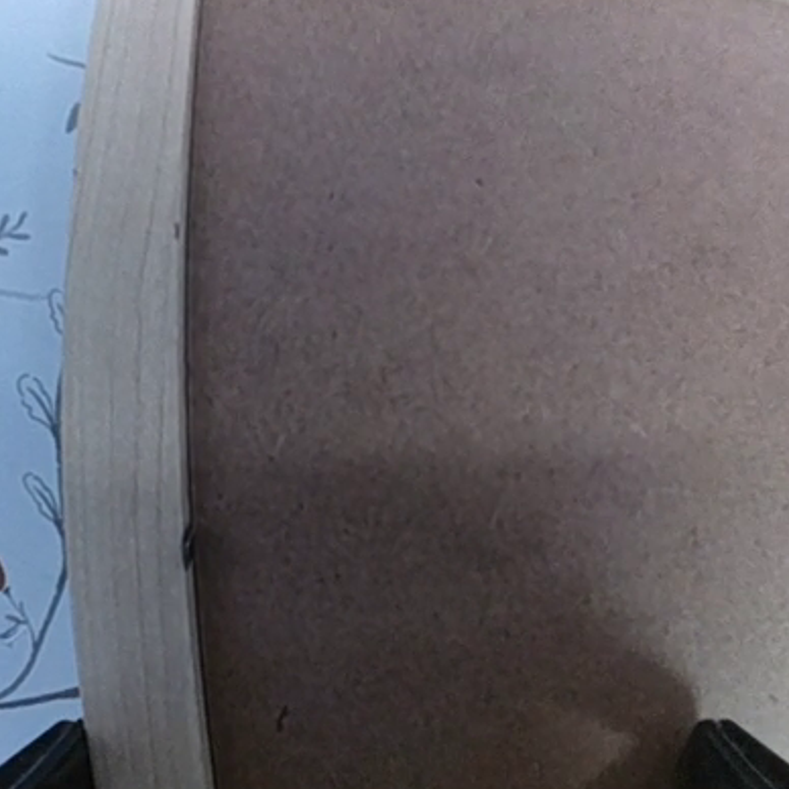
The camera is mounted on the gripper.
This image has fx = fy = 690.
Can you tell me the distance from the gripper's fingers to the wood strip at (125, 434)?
approximately 0.066 meters
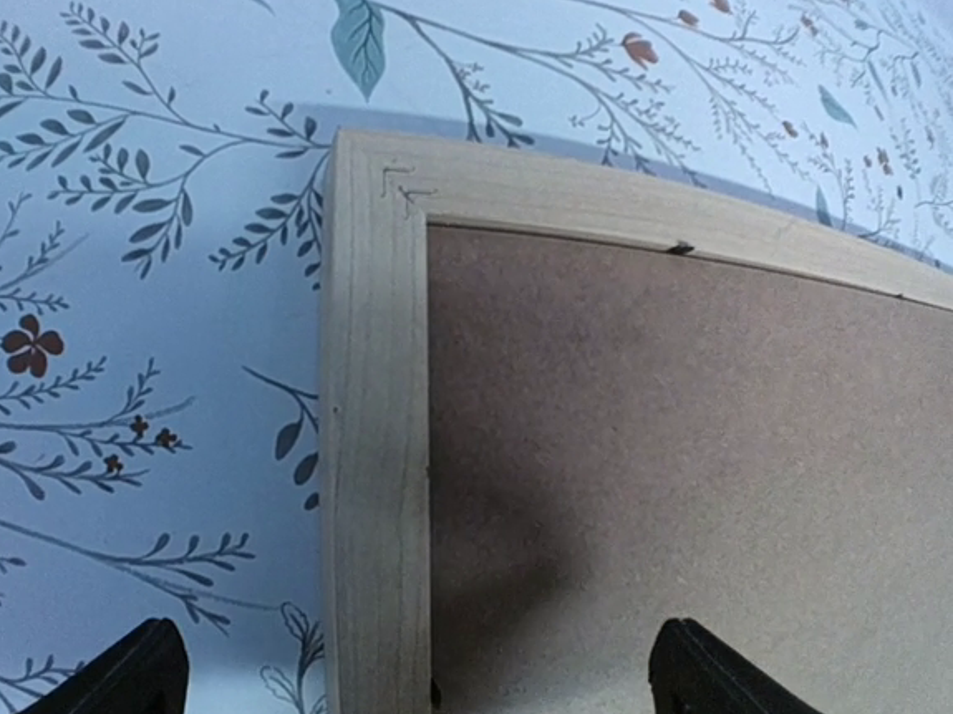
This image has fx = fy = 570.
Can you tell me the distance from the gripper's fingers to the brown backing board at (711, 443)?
approximately 0.098 meters
